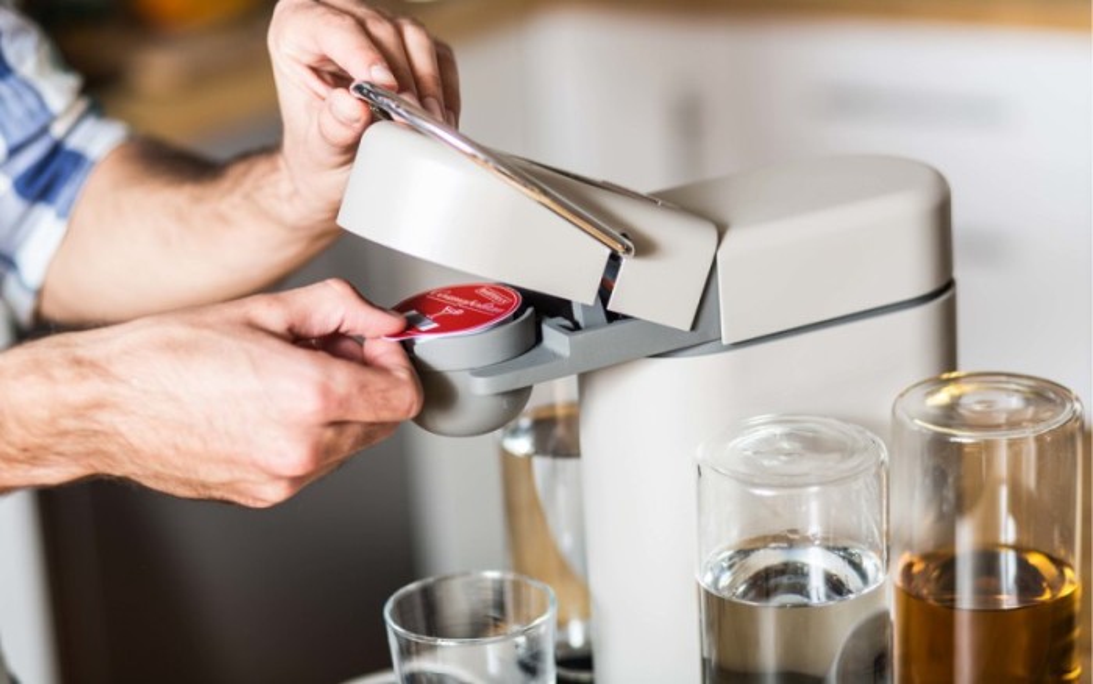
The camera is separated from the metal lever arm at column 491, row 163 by 923 mm.
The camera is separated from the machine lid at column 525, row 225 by 944 mm.
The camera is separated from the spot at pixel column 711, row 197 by 1062 mm.
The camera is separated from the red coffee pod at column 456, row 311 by 995 mm.
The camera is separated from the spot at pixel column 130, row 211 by 1488 mm.
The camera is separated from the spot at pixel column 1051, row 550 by 984 mm.
